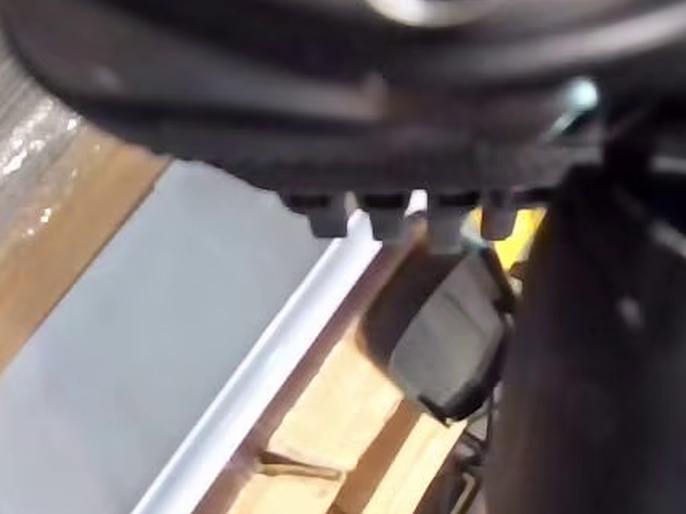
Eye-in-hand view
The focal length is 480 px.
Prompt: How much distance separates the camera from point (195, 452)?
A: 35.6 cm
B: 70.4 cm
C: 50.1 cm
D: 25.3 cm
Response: A

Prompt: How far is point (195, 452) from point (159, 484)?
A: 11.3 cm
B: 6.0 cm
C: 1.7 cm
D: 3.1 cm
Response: D

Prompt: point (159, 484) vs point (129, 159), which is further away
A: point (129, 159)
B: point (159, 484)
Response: A

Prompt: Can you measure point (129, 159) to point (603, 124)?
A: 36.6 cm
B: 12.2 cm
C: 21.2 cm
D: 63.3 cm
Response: D

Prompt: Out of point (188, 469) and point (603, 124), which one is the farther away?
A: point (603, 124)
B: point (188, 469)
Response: B

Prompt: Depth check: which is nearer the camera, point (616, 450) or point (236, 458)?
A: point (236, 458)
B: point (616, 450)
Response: B

